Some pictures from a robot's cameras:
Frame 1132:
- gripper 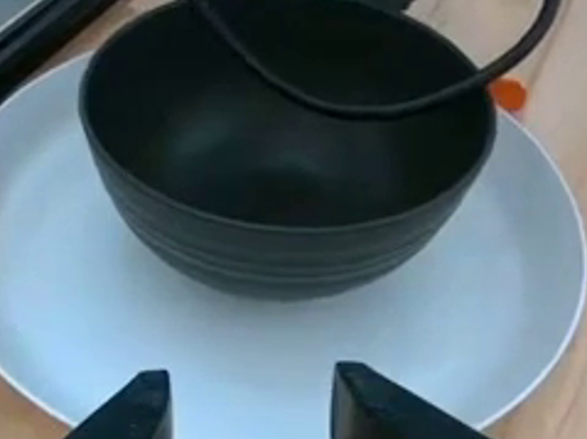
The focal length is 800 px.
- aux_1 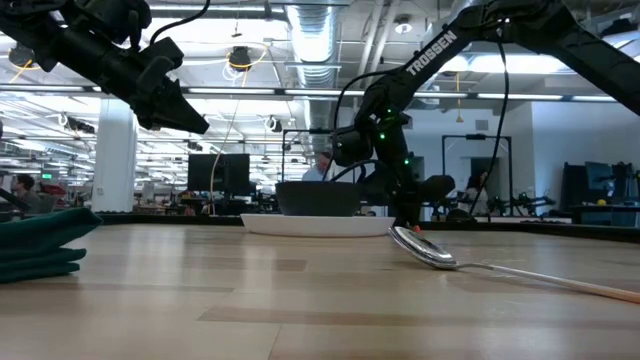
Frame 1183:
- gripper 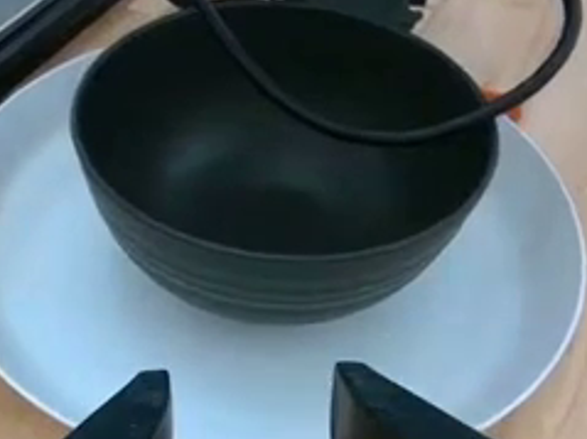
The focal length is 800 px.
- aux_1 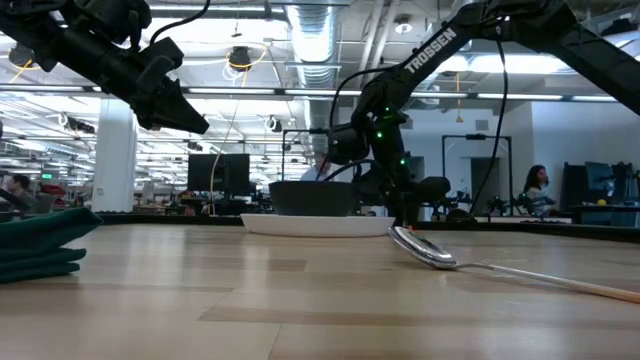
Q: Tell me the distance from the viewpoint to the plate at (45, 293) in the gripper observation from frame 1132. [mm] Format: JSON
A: {"value_mm": 301}
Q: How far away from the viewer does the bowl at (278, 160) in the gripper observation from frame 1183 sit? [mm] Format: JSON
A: {"value_mm": 347}
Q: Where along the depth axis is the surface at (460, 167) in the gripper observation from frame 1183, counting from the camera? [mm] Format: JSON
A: {"value_mm": 298}
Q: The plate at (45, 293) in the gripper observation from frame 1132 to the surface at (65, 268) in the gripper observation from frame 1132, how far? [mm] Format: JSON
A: {"value_mm": 15}
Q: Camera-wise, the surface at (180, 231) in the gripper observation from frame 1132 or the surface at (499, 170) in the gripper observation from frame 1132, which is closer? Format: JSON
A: {"value": "surface at (180, 231) in the gripper observation from frame 1132"}
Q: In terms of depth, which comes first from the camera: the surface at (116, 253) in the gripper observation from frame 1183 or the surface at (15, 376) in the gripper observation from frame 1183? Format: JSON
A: {"value": "surface at (15, 376) in the gripper observation from frame 1183"}
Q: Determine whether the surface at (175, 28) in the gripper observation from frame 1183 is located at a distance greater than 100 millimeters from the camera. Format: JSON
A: {"value": true}
